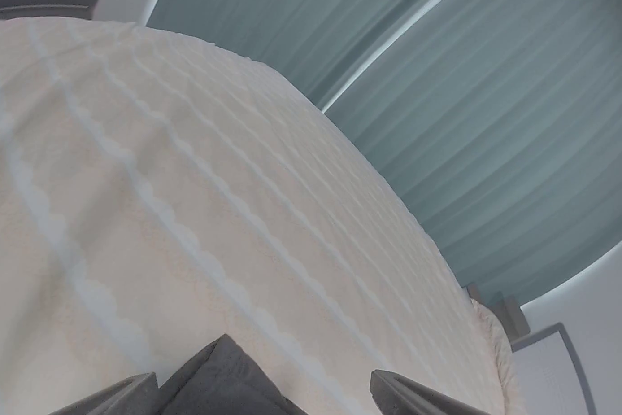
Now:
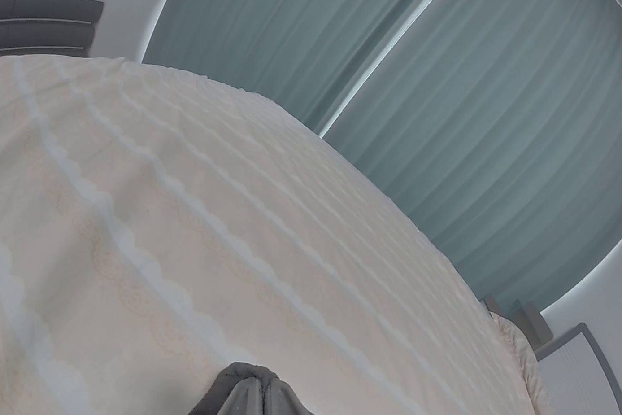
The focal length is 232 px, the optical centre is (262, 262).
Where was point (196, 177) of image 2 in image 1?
[204, 142]
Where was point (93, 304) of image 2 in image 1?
[121, 238]
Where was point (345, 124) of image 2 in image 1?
[348, 101]
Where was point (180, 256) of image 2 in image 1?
[191, 207]
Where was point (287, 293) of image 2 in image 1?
[277, 246]
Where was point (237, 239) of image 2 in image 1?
[237, 198]
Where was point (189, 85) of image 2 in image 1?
[196, 53]
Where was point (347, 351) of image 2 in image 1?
[325, 300]
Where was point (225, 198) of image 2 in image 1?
[229, 162]
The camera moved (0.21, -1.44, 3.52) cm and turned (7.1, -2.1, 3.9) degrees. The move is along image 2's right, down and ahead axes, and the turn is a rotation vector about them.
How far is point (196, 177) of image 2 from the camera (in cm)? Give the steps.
Match in image 1: (204, 142)
Lens distortion: too large to triangulate
Estimated depth ≈ 22.4 cm
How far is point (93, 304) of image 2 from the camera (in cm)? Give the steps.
Match in image 1: (121, 238)
Lens distortion: too large to triangulate
Estimated depth ≈ 10.4 cm
